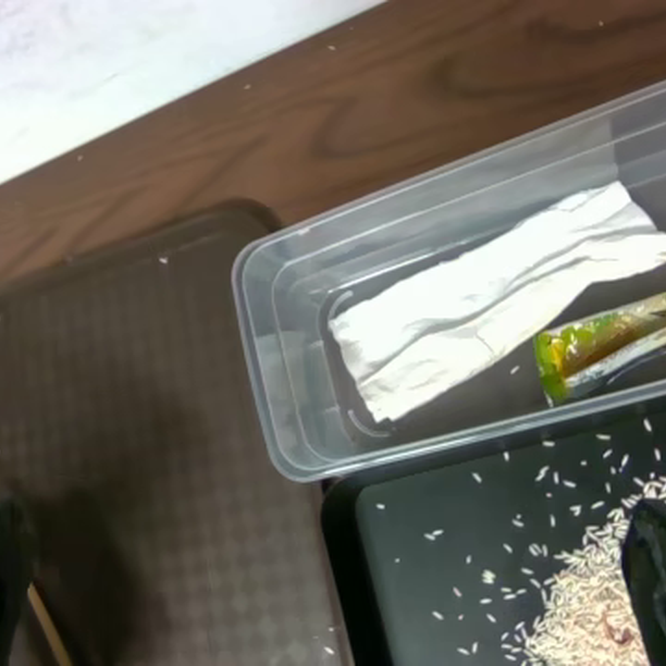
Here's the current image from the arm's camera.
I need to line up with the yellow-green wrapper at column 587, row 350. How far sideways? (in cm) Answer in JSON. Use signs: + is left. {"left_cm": -14.9}
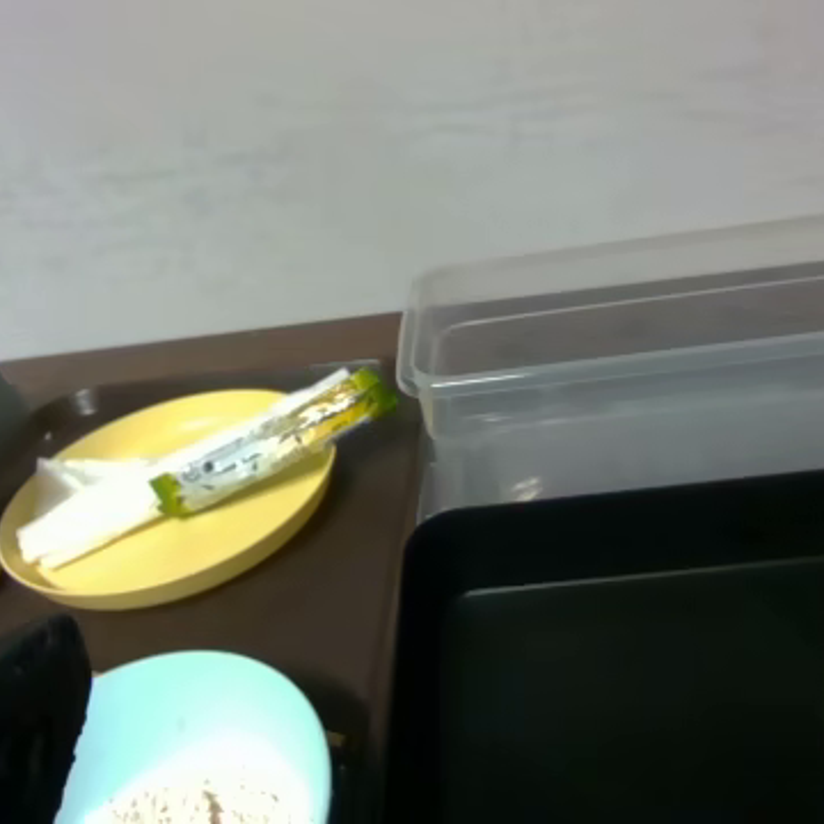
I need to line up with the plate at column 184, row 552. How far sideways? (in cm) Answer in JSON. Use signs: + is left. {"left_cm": 13.6}
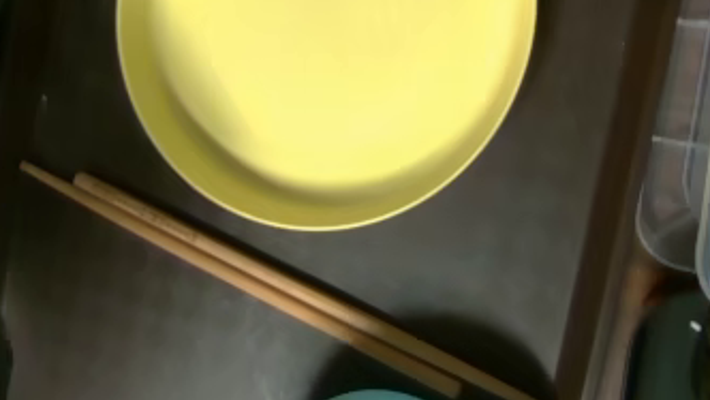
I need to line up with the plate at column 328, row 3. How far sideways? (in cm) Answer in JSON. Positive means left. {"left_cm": 0.8}
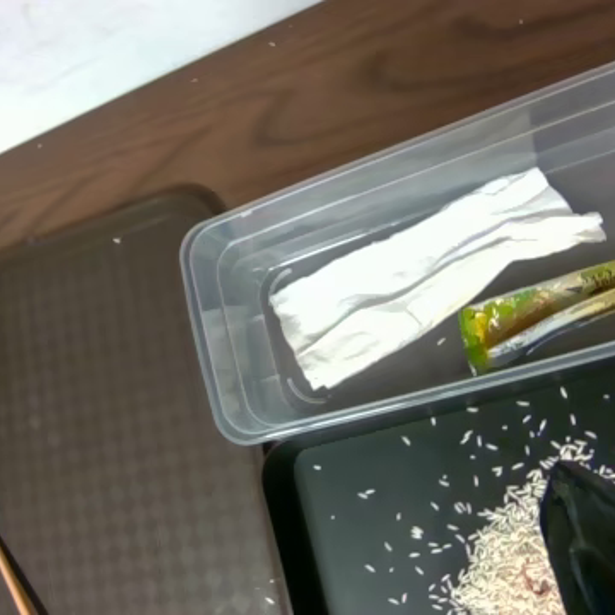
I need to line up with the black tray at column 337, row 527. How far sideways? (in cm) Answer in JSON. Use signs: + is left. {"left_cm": -5.0}
